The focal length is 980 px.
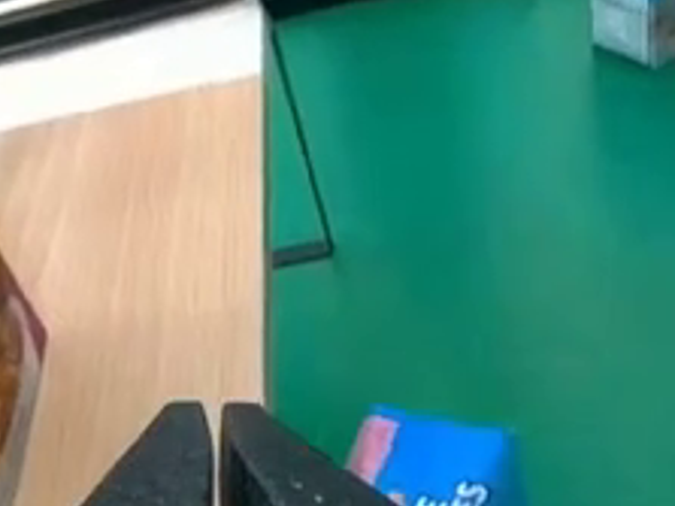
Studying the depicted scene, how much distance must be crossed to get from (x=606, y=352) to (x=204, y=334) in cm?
21.2

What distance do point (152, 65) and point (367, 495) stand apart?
315 millimetres

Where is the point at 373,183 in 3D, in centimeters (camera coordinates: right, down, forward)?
(1.6, -3.6, 52.3)

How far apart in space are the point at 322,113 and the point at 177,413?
479mm

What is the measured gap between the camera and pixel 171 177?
327 millimetres

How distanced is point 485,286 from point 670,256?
0.08m

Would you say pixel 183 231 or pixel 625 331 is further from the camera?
pixel 625 331

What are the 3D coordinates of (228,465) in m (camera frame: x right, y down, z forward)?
(-0.010, 0.020, 0.091)

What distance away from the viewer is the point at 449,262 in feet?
1.57

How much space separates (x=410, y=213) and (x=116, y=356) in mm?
253

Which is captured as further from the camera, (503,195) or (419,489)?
(503,195)

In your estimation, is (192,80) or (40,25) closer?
(192,80)

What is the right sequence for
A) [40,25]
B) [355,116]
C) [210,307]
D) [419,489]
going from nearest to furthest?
[419,489] → [210,307] → [355,116] → [40,25]

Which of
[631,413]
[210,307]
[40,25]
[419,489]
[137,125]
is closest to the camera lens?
[419,489]

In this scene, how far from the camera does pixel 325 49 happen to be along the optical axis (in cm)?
61.1

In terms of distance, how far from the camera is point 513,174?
0.51m

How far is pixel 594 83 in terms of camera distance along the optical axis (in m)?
0.54

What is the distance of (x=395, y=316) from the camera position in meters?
0.46

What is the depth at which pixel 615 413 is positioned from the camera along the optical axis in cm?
40.7

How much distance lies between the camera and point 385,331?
0.46 meters

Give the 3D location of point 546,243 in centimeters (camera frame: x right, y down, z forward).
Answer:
(9.1, -0.4, 47.5)

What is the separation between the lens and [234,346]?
268mm

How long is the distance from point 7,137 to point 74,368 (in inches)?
5.04
